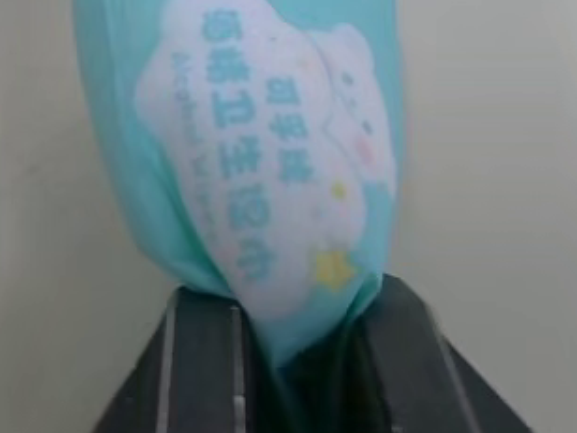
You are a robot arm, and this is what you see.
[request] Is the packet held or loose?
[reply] held, pinched between the gripper fingers
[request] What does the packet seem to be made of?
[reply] thin, flexible plastic
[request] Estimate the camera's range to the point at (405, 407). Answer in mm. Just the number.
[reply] 65
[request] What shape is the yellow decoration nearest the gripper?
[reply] a star
